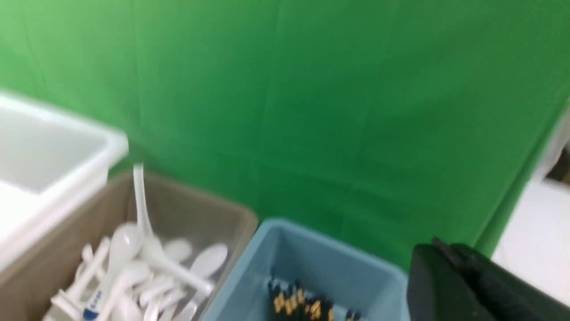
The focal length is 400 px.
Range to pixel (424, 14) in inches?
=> 16.4 inches.
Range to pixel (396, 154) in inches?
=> 20.0 inches.
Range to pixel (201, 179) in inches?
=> 25.2 inches.
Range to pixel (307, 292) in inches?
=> 24.0 inches.
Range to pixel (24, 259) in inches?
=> 17.7 inches.
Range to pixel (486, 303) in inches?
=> 3.4 inches.
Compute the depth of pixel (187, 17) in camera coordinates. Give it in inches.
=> 20.1 inches.
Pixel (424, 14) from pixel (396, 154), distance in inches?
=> 6.6 inches.
